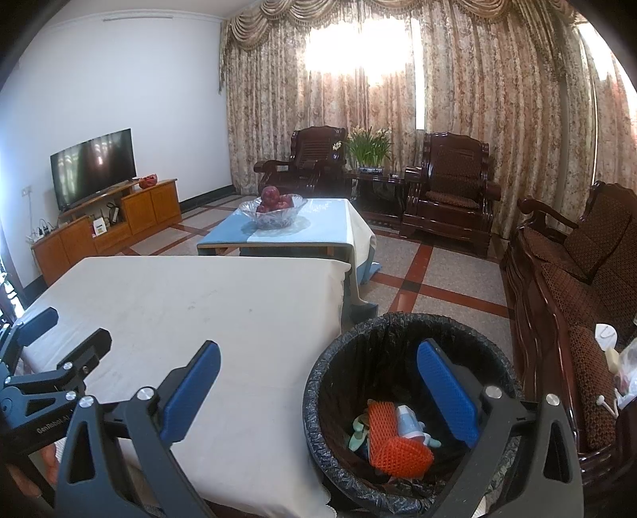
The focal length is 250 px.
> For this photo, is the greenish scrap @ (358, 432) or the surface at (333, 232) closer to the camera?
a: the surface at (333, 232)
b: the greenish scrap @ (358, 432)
b
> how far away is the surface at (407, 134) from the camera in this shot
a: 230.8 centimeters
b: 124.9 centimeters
a
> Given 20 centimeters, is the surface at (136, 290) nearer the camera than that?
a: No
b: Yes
a
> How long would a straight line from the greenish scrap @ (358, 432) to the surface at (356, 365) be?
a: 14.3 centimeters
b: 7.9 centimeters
a
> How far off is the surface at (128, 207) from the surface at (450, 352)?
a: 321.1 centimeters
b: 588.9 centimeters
a
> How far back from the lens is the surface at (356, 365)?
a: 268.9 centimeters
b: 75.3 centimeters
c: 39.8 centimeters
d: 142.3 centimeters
c
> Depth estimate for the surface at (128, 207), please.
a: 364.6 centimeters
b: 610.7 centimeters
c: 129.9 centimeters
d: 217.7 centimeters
d
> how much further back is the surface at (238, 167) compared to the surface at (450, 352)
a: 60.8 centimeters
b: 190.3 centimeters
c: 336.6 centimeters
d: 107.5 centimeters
c
